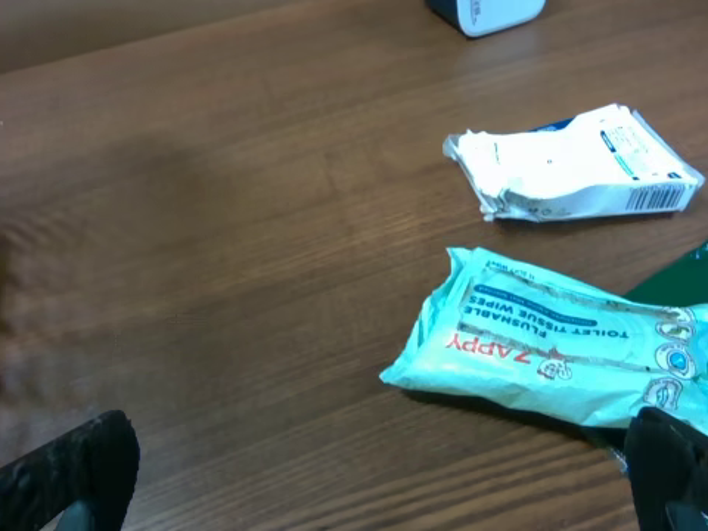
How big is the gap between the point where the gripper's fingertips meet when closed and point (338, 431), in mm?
115

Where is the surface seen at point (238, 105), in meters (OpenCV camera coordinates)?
(-0.093, -0.130, 0.394)

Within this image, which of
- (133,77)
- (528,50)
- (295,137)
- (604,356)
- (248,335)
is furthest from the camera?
(133,77)

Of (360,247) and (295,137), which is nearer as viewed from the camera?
(360,247)

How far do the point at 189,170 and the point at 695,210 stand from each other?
0.320 m

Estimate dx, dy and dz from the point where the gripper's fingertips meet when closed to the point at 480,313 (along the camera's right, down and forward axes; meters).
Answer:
(0.045, -0.015, 0.094)

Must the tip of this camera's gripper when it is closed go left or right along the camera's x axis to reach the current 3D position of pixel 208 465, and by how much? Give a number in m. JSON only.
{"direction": "left", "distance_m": 0.066}

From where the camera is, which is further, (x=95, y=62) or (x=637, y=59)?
(x=95, y=62)

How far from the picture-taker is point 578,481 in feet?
0.575

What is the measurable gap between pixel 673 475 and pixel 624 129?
9.95 inches

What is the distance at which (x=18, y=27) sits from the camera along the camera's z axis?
485 mm

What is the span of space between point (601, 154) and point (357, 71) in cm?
22.0

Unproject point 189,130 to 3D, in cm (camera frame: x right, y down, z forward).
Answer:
(-12.7, -10.5, 38.1)

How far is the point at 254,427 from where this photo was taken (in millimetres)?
212

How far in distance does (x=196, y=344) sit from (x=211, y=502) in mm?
79

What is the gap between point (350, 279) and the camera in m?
0.257

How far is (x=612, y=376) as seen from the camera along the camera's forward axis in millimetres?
163

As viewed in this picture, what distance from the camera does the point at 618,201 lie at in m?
0.242

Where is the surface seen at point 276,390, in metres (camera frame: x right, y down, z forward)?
(-0.035, 0.057, 0.221)

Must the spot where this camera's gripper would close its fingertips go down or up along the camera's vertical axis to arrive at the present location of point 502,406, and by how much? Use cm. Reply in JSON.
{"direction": "down", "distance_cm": 2.6}

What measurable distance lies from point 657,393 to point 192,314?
21.6 cm

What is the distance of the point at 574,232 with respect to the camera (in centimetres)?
25.4

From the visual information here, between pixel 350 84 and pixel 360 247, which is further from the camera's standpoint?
pixel 350 84

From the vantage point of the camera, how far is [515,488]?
0.582ft

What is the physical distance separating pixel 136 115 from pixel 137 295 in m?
0.204

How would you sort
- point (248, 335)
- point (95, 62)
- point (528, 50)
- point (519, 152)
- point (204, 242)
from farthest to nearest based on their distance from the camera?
point (95, 62) > point (528, 50) > point (204, 242) > point (519, 152) > point (248, 335)

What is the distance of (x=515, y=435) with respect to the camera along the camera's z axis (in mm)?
190
